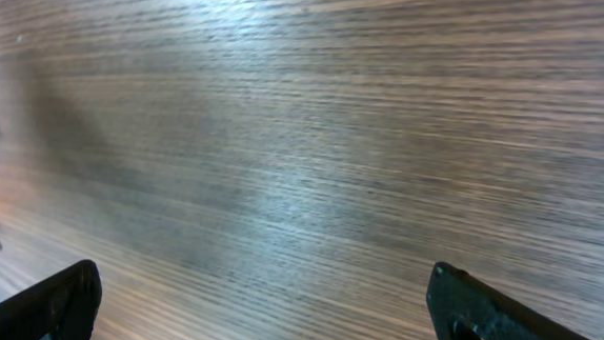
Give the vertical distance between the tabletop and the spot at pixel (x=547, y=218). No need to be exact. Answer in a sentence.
It's 0.00 m up.
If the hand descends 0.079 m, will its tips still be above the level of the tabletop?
No.
